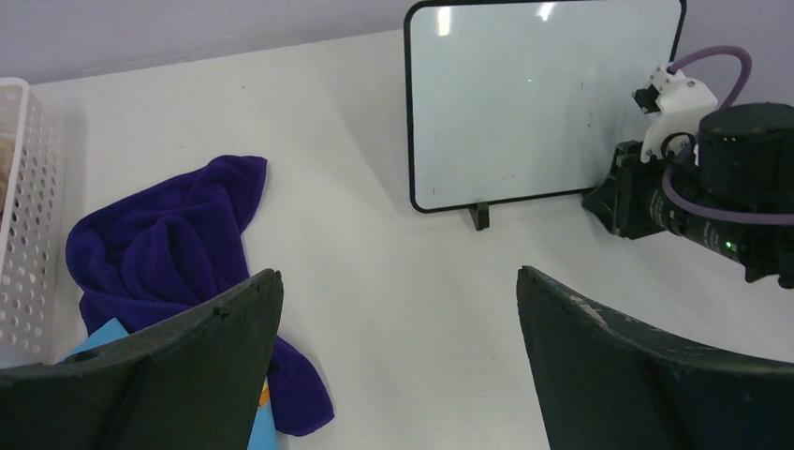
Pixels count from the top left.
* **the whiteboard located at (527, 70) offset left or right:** Right 12.8 cm.
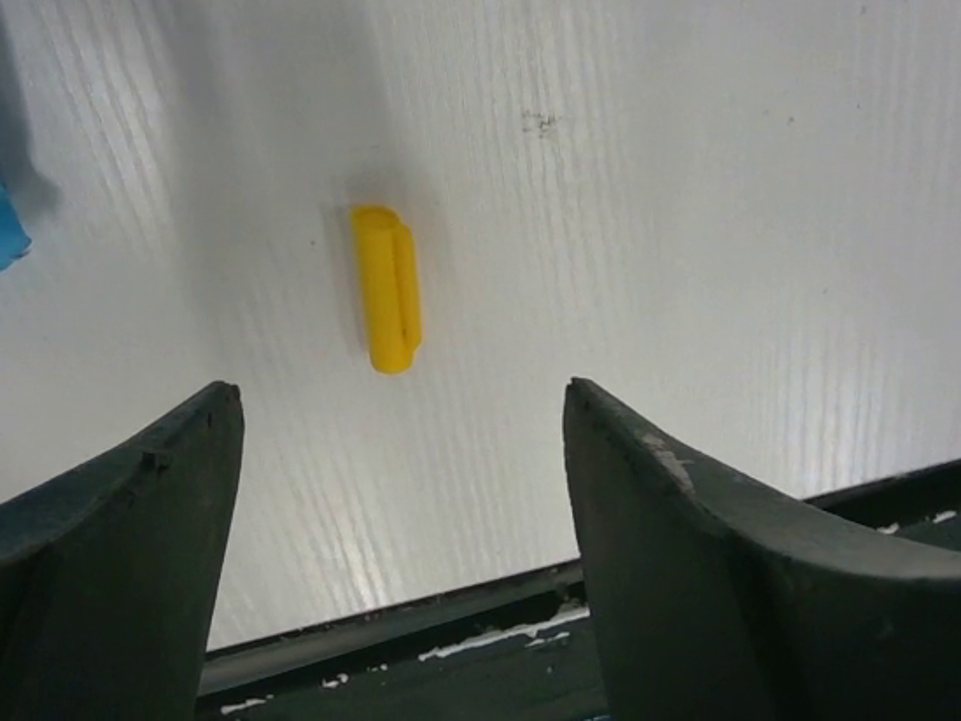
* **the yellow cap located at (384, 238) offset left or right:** Left 0.4 cm.
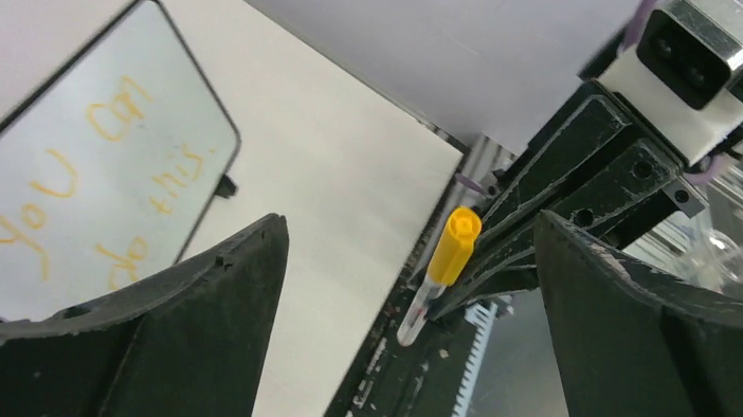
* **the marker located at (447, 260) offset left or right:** Right 1.4 cm.
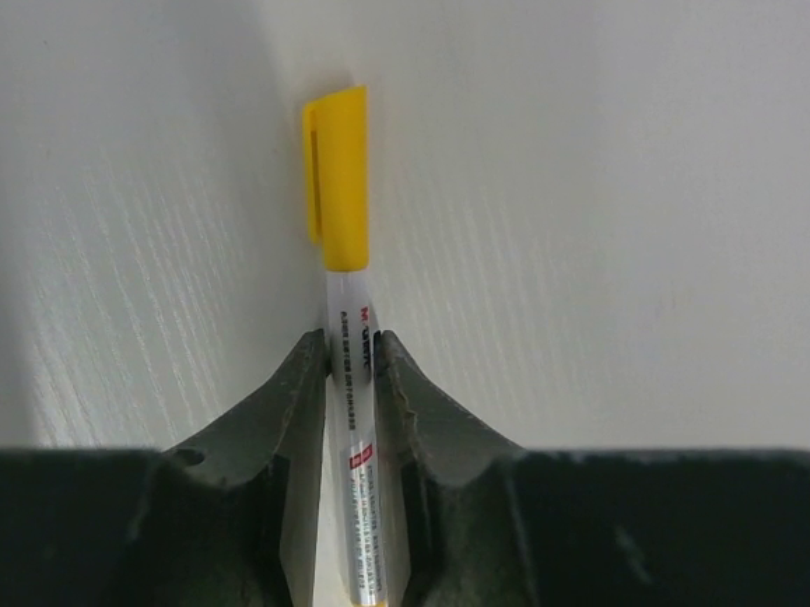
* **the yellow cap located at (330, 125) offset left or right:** Left 0.4 cm.
